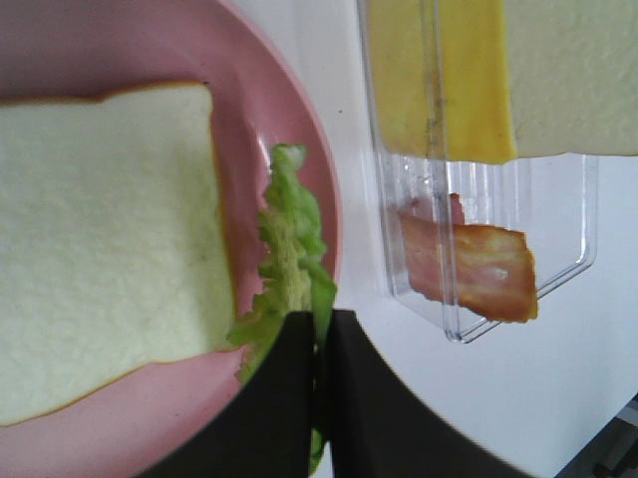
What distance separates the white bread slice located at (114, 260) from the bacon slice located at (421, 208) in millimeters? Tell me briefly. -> Around 141 mm, point to point.
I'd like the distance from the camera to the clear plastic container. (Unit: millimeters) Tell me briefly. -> Maybe 365 mm.
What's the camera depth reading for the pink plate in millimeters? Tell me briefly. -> About 161 mm from the camera.
